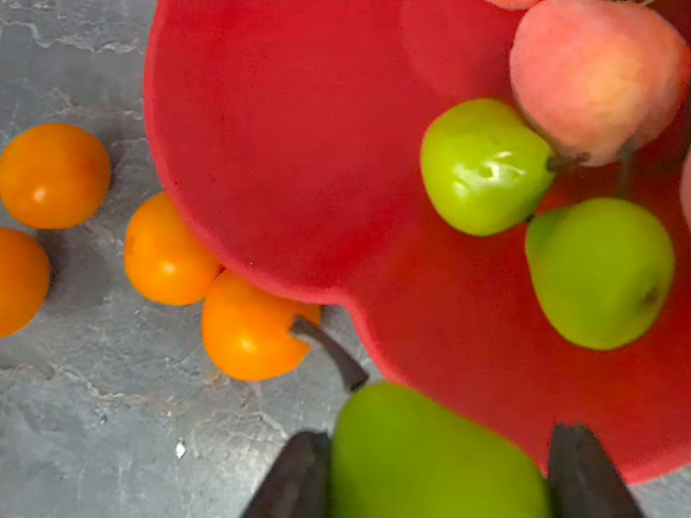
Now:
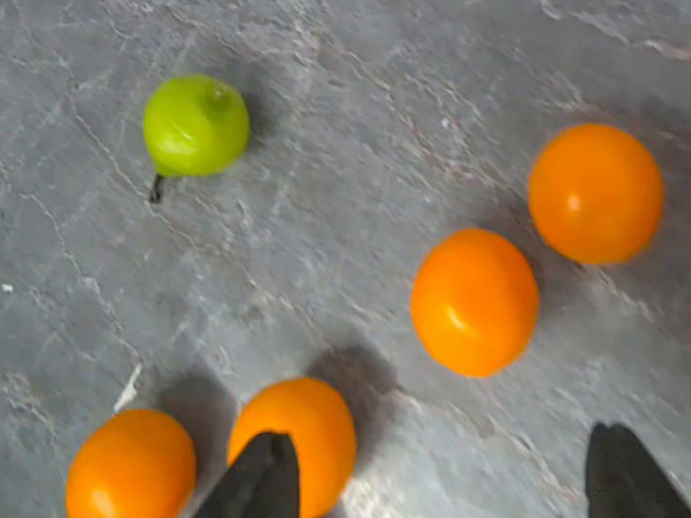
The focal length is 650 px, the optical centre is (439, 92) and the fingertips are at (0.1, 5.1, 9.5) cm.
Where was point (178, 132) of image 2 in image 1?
out of view
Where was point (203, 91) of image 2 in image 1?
out of view
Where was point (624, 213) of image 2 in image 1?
[75, 182]
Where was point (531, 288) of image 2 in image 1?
[39, 258]
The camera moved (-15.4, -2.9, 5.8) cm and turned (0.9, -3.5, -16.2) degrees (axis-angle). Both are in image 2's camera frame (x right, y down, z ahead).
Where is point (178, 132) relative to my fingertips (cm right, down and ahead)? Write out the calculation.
Same point in image 1: out of view, so can't triangulate
Depth ~ 18.5 cm
Right of the camera = (x - centre x) * depth / focal length = (178 - 439) * 18.5 / 650 = -7.4 cm
Down from the camera = (y - centre y) * depth / focal length = (132 - 92) * 18.5 / 650 = 1.1 cm
Offset = (right, down, depth) - fingertips = (-7.4, 1.1, 18.5) - (0.1, 5.1, 9.5) = (-7.5, -4.0, 9.0) cm
Between the fingers? no
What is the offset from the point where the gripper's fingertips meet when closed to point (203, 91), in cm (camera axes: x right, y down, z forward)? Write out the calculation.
Same point in image 1: out of view, so can't triangulate
Depth ~ 19.1 cm
Right of the camera = (x - centre x) * depth / focal length = (203 - 439) * 19.1 / 650 = -6.9 cm
Down from the camera = (y - centre y) * depth / focal length = (91 - 92) * 19.1 / 650 = 0.0 cm
Offset = (right, down, depth) - fingertips = (-6.9, 0.0, 19.1) - (0.1, 5.1, 9.5) = (-7.0, -5.1, 9.6) cm
Between the fingers? no
